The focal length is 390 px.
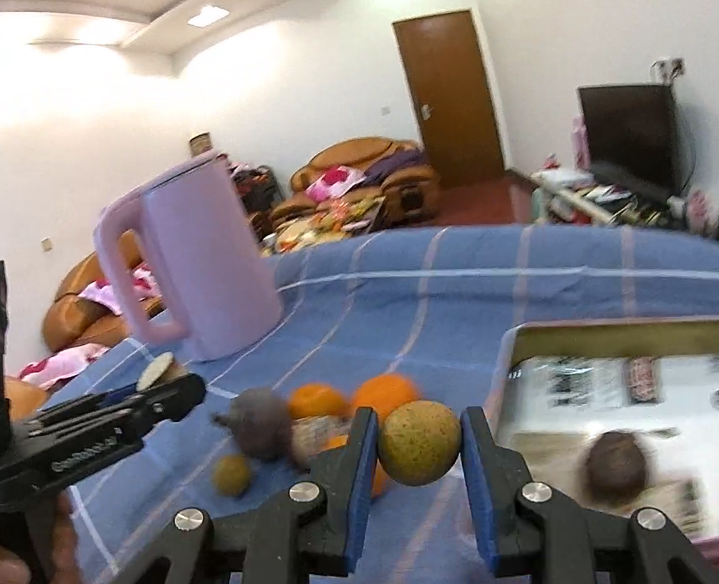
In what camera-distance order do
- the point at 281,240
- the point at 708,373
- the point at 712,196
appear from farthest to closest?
the point at 281,240 → the point at 712,196 → the point at 708,373

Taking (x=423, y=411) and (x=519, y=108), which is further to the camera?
(x=519, y=108)

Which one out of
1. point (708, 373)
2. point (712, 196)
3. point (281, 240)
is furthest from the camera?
point (281, 240)

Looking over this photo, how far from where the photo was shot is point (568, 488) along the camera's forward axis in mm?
158

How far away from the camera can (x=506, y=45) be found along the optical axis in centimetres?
294.0

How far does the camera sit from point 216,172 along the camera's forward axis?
387 millimetres

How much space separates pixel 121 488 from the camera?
251 millimetres

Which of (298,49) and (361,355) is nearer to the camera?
(361,355)

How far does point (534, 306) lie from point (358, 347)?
0.158 m

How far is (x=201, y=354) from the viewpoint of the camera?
0.420m

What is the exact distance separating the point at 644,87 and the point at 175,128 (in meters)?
4.653

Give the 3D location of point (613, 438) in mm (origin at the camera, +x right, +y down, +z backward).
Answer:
(122, 71, -148)

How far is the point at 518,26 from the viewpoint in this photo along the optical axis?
2.484m

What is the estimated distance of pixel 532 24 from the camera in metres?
2.199

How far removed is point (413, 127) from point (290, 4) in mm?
2166

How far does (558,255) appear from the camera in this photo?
0.926 ft

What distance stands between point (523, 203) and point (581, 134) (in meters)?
1.412

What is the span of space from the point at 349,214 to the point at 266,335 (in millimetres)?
1782

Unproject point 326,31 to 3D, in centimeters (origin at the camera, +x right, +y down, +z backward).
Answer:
(-48.3, -296.1, -364.8)

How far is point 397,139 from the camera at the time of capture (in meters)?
4.078

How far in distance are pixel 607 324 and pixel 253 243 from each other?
1.236 feet

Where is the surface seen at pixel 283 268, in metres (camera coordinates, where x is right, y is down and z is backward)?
(-0.102, -0.032, -0.514)
